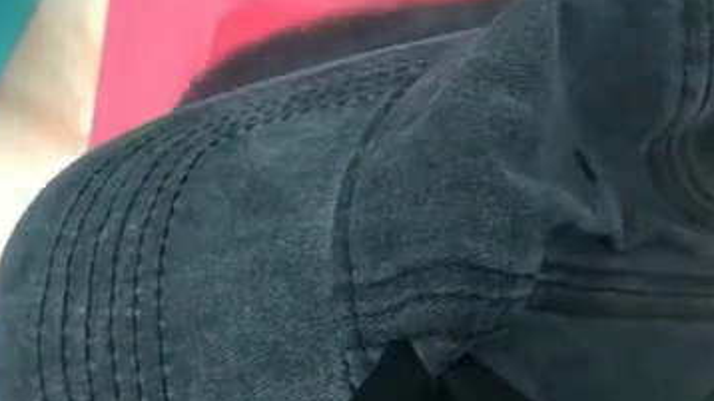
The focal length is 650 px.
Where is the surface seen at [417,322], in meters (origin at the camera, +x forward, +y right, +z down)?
(0.103, 0.010, 0.020)

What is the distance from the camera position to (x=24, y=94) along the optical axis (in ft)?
1.156

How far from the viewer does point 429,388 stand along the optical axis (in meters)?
0.085

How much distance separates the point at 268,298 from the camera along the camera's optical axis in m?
0.118

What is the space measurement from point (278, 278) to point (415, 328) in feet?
0.097

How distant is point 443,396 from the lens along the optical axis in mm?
84

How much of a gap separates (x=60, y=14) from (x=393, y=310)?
318mm

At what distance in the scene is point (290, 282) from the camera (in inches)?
4.65

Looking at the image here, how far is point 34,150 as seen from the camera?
0.348 meters

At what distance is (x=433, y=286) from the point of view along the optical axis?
103 millimetres

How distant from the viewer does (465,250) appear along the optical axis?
103 mm

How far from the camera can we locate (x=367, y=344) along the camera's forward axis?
10.6 centimetres

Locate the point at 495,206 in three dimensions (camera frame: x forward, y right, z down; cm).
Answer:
(10.5, 2.2, 0.1)

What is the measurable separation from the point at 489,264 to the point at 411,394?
0.097 feet

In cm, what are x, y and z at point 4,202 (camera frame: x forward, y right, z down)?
(34.8, -18.8, 0.2)

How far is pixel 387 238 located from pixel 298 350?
0.027 meters
